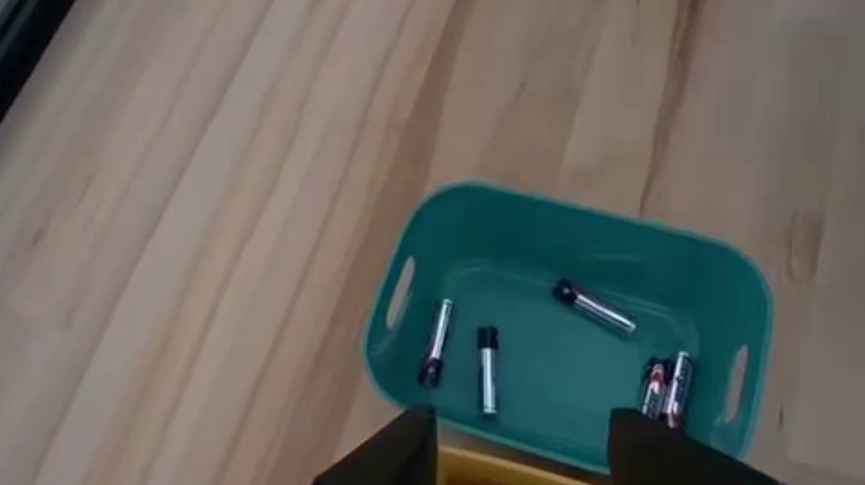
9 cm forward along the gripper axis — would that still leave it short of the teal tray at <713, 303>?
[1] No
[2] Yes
2
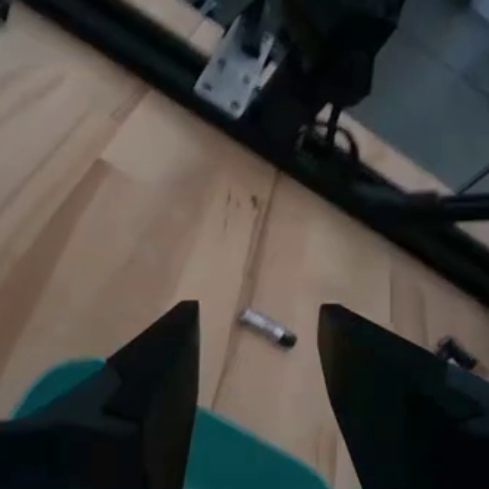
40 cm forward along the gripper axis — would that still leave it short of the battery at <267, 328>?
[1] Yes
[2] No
2
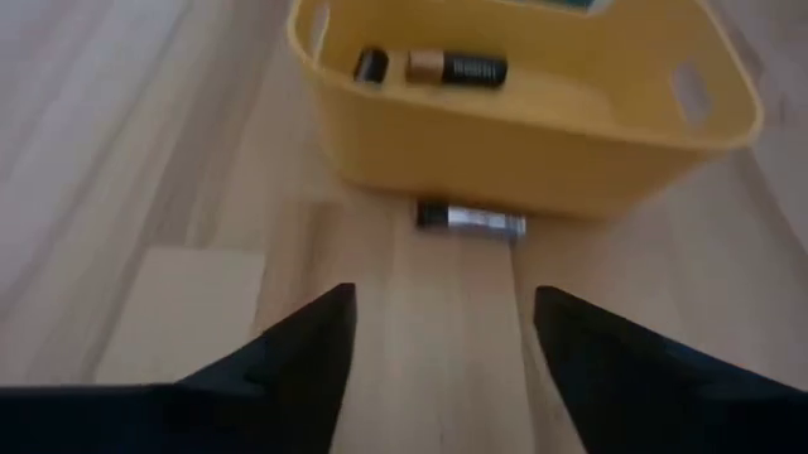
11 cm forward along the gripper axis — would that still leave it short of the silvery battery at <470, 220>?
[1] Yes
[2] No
2
